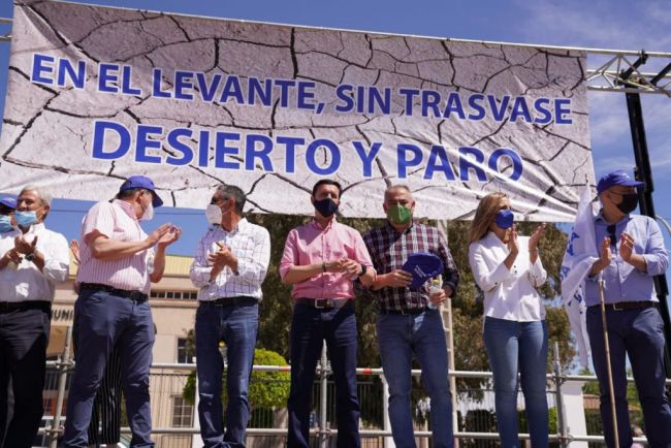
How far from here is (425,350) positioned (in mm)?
3699

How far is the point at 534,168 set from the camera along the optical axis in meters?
5.94

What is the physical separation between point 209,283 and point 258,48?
2.88m

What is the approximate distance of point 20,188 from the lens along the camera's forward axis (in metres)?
5.05

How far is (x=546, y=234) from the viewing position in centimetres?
1571

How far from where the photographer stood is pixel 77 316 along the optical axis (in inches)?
138

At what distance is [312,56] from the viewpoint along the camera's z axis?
5.90m

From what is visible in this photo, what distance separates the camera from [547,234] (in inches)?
622

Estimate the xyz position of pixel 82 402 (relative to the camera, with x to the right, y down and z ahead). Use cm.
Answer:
(-136, 96, 338)

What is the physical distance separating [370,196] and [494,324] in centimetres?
214

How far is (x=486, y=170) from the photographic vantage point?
230 inches

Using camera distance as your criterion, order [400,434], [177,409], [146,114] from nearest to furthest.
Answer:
[400,434] < [146,114] < [177,409]

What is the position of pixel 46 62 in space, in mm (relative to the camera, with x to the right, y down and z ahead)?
(-2468, -1382, 5383)

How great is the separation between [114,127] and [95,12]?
1139 millimetres

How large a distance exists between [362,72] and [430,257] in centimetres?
283

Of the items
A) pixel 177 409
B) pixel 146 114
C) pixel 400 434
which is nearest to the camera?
pixel 400 434

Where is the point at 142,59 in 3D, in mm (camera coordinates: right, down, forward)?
(-1711, -1464, 5594)

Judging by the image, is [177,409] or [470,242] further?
[177,409]

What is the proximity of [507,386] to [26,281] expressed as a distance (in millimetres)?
2915

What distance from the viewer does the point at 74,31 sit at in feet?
18.1

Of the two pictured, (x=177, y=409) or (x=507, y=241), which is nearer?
(x=507, y=241)

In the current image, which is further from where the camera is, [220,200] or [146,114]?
[146,114]

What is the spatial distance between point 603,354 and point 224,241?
237cm
